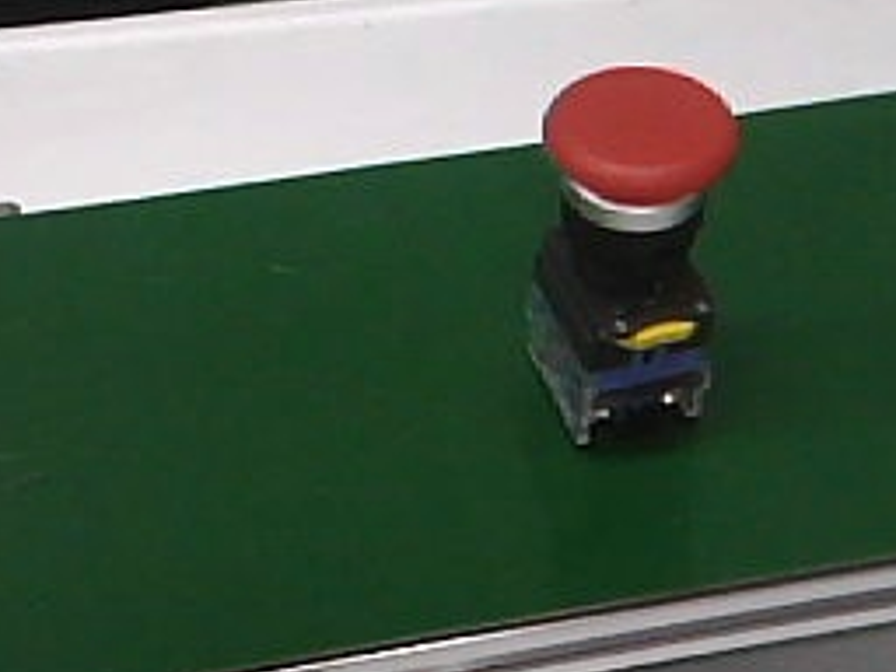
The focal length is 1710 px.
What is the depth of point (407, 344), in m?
0.400
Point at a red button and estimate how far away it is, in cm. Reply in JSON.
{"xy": [642, 134], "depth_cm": 32.8}
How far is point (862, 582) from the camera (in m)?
0.358
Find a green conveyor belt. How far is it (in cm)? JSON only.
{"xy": [222, 432], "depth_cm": 38.2}
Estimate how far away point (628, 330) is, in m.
0.346
